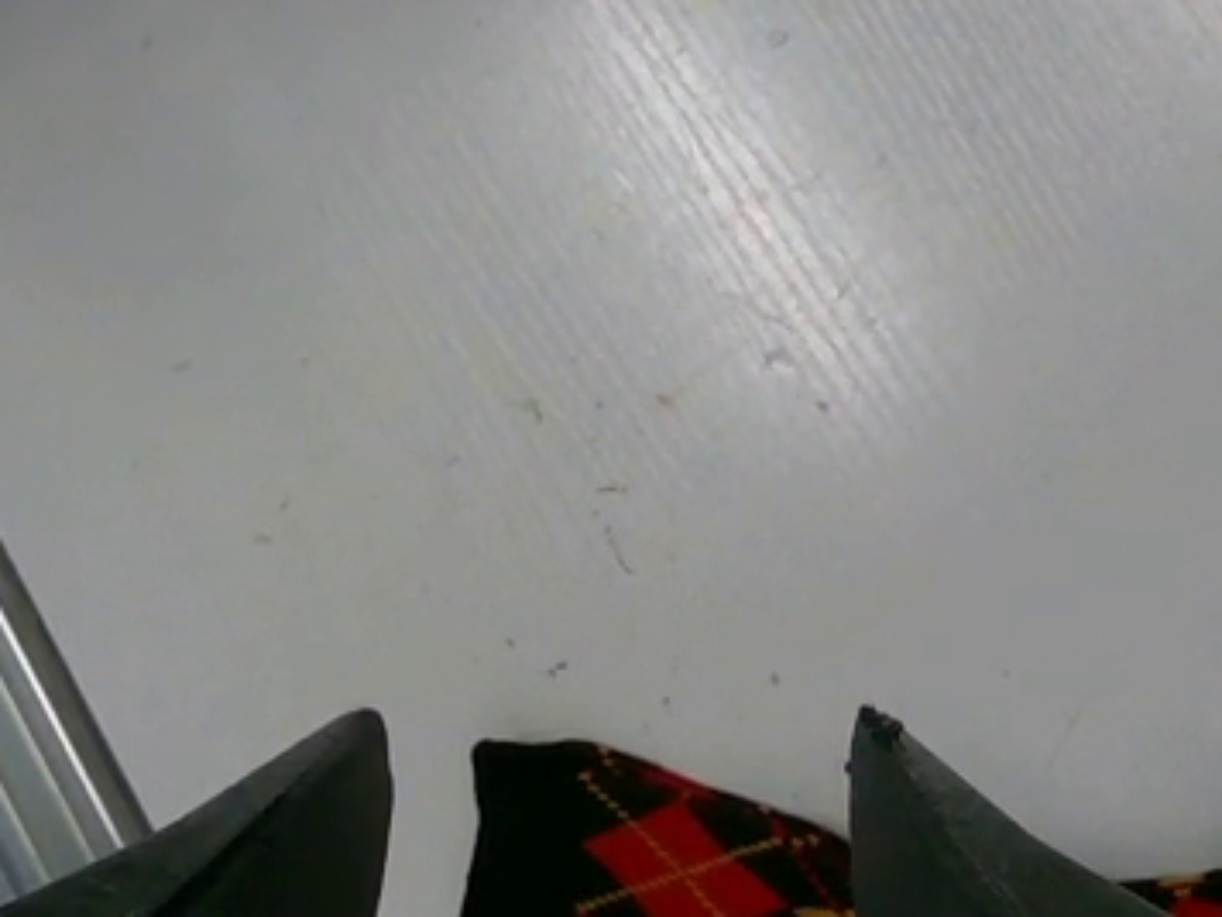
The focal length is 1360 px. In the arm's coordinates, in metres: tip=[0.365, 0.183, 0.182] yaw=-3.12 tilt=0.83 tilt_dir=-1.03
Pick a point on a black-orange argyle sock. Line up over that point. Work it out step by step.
Black-orange argyle sock: pixel (647, 911)
Going straight down, the gripper lands at: (1021, 545)
Error right in the picture ~ -0.090 m
Error up in the picture ~ -0.101 m
Picture right, in the arm's axes = (cos(yaw), sin(yaw)) = (cos(-3.12), sin(-3.12)) = (-1.000, -0.022)
Picture up, in the arm's axes = (-sin(yaw), cos(yaw)) = (0.022, -1.000)
Move = error right * picture right + error up * picture up = -0.090 * (-1.000, -0.022) + (-0.101) * (0.022, -1.000) = (0.088, 0.103) m
Target = tip + move = (0.365, 0.183) + (0.088, 0.103) = (0.453, 0.286) m
Length of the move = sqrt(0.088**2 + 0.103**2) = 0.135 m
Lined up before the move (within 0.02 m)? 0.135 >= 0.02, so no
